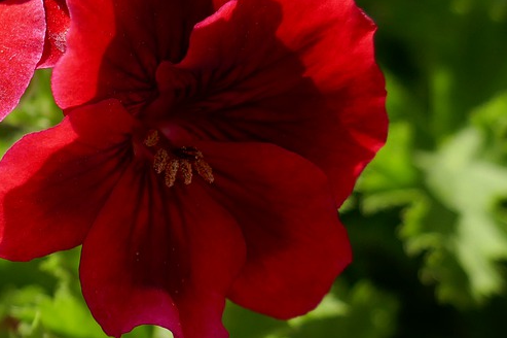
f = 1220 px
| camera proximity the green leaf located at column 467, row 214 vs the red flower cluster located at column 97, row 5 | The red flower cluster |
